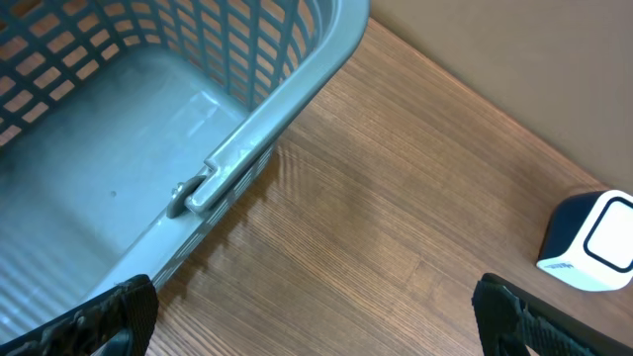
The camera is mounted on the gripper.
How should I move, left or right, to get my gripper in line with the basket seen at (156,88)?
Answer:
Left
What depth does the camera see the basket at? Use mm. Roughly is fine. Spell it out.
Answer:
Four hundred four millimetres
